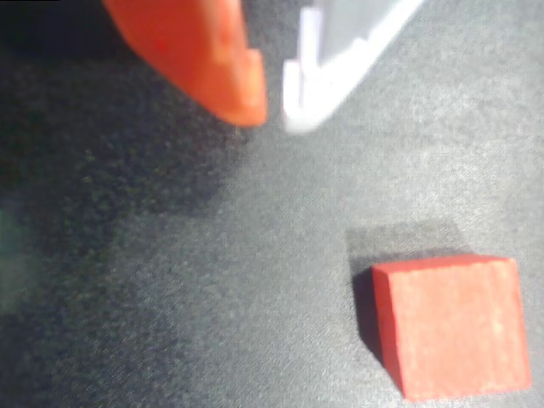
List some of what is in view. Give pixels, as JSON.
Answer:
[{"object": "red-orange cube", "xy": [450, 326]}]

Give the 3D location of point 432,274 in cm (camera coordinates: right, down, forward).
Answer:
(2.1, 1.1, 8.4)

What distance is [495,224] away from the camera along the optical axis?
0.10 meters

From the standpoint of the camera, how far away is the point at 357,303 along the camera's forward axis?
9.5cm

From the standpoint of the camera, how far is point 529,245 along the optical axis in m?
0.10

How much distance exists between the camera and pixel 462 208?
0.320ft

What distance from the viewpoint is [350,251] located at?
0.10 metres

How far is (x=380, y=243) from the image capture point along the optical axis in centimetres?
9.6

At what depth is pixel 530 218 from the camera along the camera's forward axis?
0.321 ft

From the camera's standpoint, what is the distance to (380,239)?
0.10 metres
